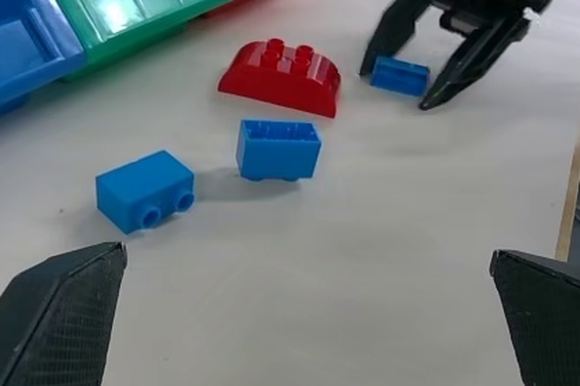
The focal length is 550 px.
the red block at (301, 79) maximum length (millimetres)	54
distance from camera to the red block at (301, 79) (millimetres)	269
